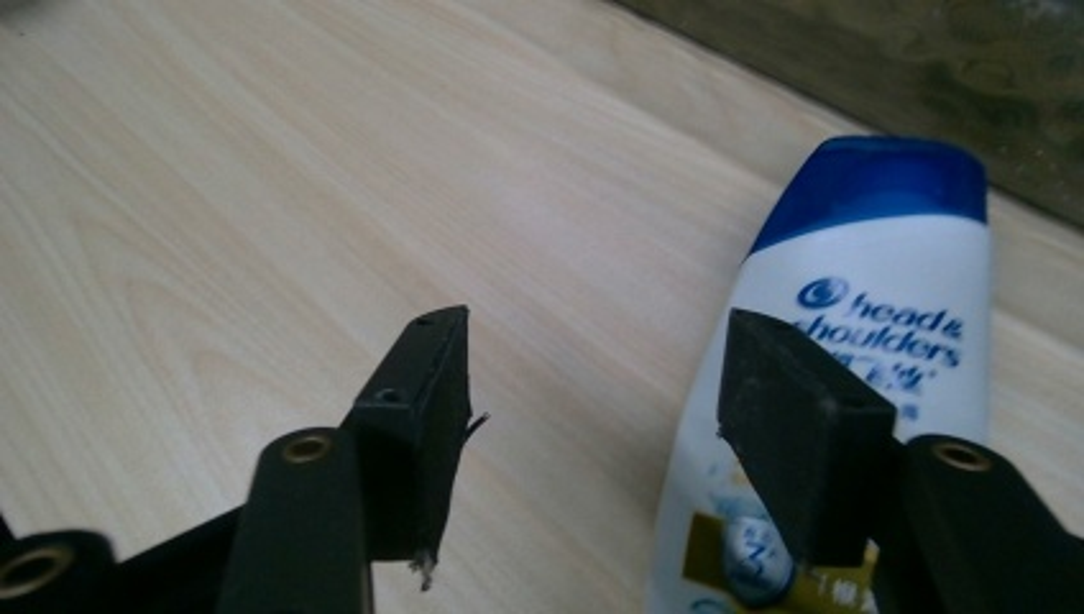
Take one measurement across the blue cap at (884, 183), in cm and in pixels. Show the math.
Actual span ≈ 4.6 cm
Edge pixels: (784, 196), (982, 172)
Span in pixels = √((982 − 784)² + (196 − 172)²) = 199 px
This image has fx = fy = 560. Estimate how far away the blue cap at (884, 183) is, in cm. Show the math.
Distance = focal length × actual span / span in pixels = 560 × 4.6 / 199 = 12.9 cm
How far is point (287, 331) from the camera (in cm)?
17.5
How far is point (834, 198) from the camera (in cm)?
13.1
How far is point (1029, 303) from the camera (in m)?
0.147
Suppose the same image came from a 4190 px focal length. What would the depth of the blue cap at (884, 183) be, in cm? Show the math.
Distance = focal length × actual span / span in pixels = 4190 × 4.6 / 199 = 96.9 cm
